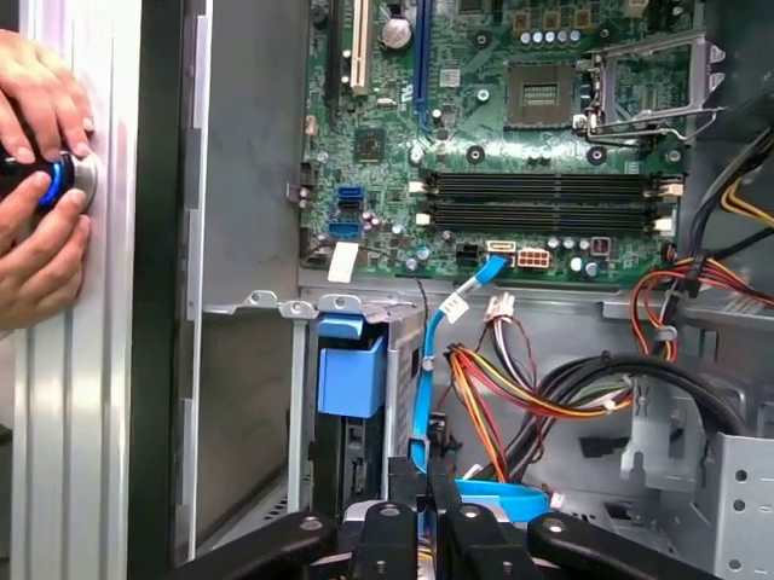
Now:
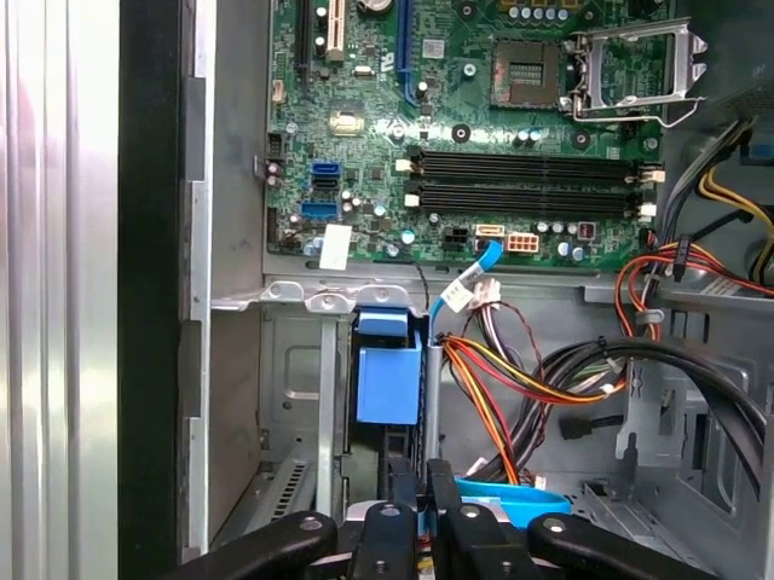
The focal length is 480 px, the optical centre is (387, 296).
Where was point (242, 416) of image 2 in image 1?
[269, 411]
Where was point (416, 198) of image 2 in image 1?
[427, 217]
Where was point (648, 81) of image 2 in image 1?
[671, 93]
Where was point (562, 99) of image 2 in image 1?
[577, 117]
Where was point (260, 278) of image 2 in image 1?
[295, 290]
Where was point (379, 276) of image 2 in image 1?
[399, 289]
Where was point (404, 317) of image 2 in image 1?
[359, 322]
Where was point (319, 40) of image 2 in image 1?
[345, 78]
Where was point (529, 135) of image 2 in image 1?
[542, 154]
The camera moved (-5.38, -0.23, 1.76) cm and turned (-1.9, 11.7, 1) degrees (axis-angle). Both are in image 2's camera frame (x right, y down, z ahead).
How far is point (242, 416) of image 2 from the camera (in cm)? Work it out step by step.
Same point in image 1: (269, 411)
Lens distortion: small
Without the rotation = (269, 411) rotated by (1.9, -11.7, -1) degrees = (161, 405)
Disparity in x = 161 - 242 = -81 px
Pixels from centre = 161 - 387 = -226 px
Depth = (focal length * move right - pixels from centre * move ahead) / disparity = (480 * (-5.38) - (-226) * 1.76) / (-81) = (-2582.4 - (-397.76)) / (-81) = -2184.64 / (-81) = 27.0 cm
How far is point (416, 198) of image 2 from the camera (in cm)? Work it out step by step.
Same point in image 1: (427, 217)
Lens distortion: small
Without the rotation = (427, 217) rotated by (1.9, -11.7, -1) degrees = (327, 200)
Disparity in x = 327 - 416 = -89 px
Pixels from centre = 327 - 387 = -60 px
Depth = (focal length * move right - pixels from centre * move ahead) / disparity = (480 * (-5.38) - (-60) * 1.76) / (-89) = (-2582.4 - (-105.6)) / (-89) = -2476.8 / (-89) = 27.8 cm
